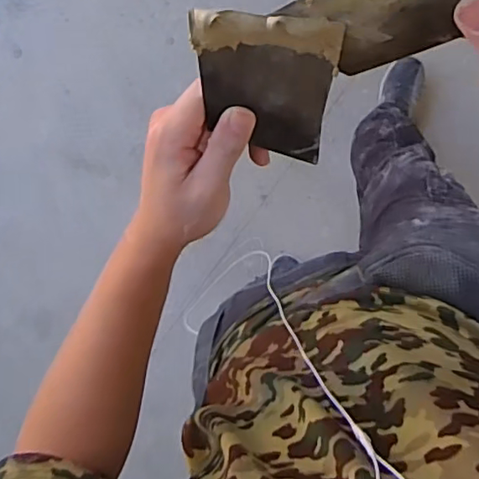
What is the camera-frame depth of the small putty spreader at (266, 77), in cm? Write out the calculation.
Opposite edges: (188, 30), (345, 30)
True size across the view ≈ 9.0 cm
Size in pixels = 345 - 188 = 157 px
Focal length ≈ 570 px
Distance = focal length · true size / size in pixels = 570 · 9.0 / 157 = 32.7 cm
